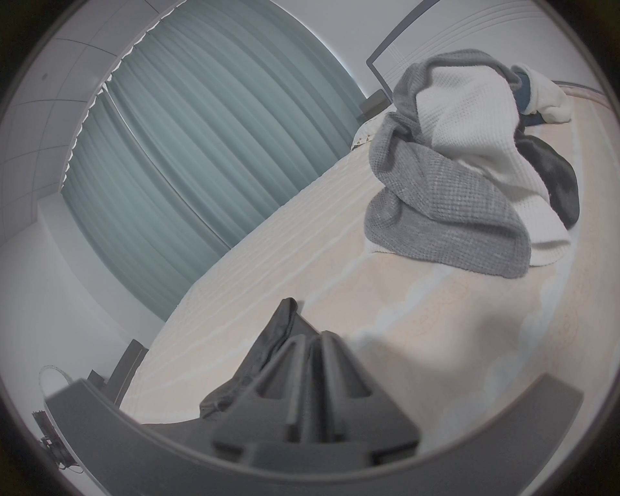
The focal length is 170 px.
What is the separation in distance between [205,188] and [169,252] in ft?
2.48

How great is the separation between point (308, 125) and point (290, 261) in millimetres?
1203

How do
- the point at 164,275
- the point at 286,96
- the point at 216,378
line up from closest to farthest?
1. the point at 216,378
2. the point at 286,96
3. the point at 164,275

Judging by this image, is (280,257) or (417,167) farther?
(280,257)

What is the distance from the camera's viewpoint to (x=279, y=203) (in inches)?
50.73

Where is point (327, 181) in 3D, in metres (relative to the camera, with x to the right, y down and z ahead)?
(0.077, -0.287, 0.691)

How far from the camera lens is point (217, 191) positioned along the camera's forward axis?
1.19 metres

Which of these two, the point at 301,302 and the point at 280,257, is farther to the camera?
the point at 280,257

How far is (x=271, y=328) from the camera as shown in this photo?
156 millimetres

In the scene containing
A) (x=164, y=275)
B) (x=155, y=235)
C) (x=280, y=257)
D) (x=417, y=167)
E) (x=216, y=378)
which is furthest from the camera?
(x=164, y=275)

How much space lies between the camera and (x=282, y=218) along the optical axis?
0.70 metres

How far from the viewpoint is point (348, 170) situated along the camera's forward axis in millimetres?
602

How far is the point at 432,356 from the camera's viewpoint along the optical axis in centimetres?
7.1

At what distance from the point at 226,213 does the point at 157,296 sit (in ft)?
4.76

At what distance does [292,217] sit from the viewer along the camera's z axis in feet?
1.92

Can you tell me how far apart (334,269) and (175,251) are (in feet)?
5.72

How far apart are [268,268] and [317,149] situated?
1132mm

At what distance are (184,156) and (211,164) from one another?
0.27 m

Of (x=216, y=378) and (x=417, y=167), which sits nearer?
(x=417, y=167)

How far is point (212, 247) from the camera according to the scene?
137.1 cm

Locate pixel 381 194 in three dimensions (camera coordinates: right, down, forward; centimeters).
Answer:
(8.1, -6.1, 17.4)

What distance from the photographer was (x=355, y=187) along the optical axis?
15.27 inches

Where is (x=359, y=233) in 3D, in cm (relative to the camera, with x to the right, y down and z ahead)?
(6.8, -2.0, 22.0)
